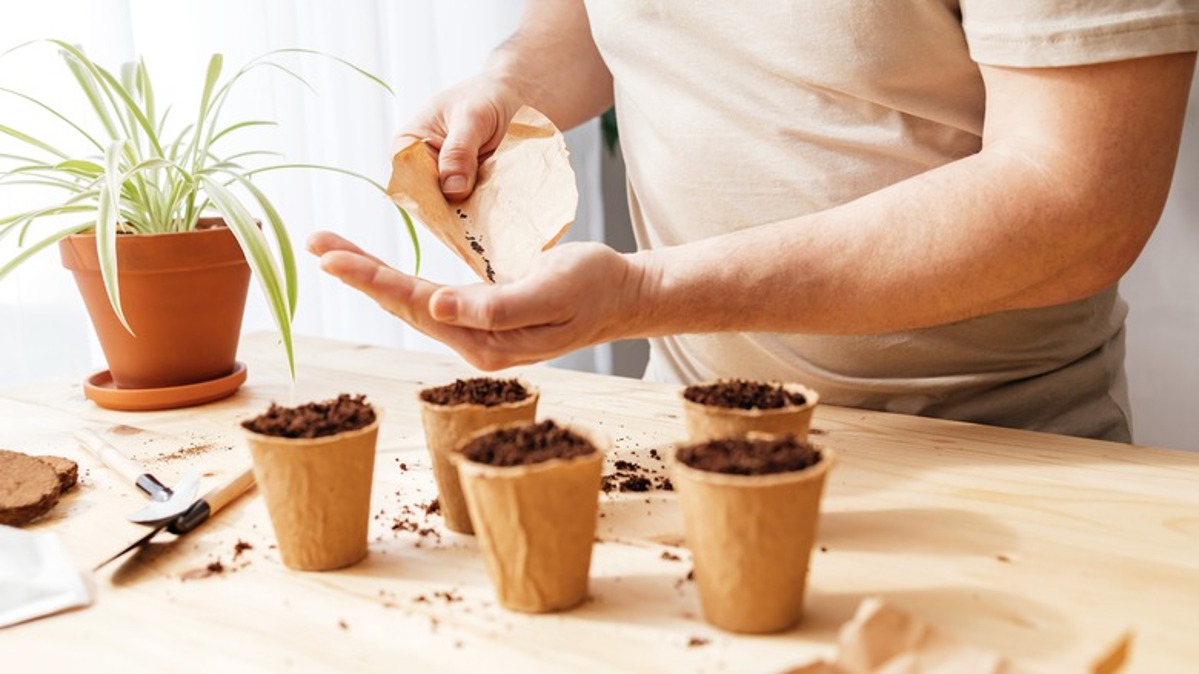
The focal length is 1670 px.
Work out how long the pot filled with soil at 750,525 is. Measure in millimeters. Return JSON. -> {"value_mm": 99}
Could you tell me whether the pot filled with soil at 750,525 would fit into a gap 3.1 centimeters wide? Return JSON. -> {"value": false}
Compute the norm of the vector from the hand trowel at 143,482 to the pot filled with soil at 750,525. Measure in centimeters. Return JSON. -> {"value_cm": 41.1}
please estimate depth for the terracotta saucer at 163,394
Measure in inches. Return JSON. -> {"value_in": 48.5}
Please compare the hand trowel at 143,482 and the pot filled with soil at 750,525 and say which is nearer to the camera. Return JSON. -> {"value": "pot filled with soil"}
